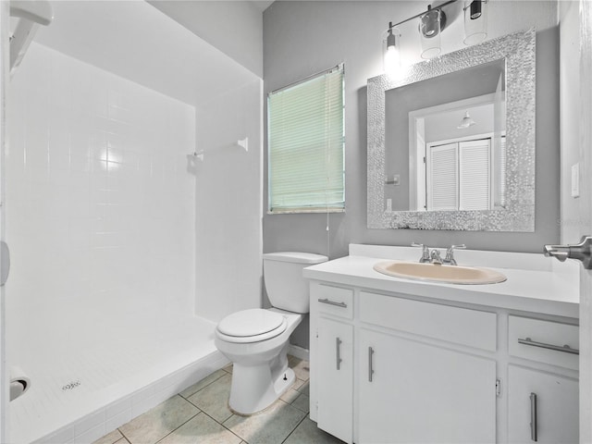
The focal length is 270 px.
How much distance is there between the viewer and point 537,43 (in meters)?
1.20

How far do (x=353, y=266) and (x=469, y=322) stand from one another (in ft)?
1.71

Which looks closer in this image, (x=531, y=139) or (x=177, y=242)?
(x=531, y=139)

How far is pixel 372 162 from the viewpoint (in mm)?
1622

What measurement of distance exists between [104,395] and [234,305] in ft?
3.39

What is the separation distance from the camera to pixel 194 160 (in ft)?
8.45

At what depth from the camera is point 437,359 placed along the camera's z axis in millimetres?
930

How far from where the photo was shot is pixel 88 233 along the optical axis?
1.94 m

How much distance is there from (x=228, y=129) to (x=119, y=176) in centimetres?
93

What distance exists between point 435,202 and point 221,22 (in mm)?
1765

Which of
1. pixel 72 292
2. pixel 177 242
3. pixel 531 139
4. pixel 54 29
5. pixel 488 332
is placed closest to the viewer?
pixel 488 332

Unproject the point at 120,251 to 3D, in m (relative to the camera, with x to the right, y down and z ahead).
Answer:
(-1.36, 0.23, 2.11)

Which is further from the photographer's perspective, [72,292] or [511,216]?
[72,292]

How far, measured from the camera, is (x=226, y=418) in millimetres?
1394

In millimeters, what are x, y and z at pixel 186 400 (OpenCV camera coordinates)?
(-614, 998, 1525)

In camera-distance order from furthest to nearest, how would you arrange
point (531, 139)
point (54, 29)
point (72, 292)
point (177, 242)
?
point (177, 242), point (72, 292), point (54, 29), point (531, 139)

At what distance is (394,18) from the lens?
1.56 meters

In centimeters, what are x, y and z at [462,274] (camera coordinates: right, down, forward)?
(74, 23, 121)

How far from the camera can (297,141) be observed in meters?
1.97

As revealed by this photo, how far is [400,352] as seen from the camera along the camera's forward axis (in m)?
1.00

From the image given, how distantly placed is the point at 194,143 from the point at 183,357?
1.85m

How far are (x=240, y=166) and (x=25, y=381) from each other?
171 centimetres

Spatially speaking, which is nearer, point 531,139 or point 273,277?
point 531,139
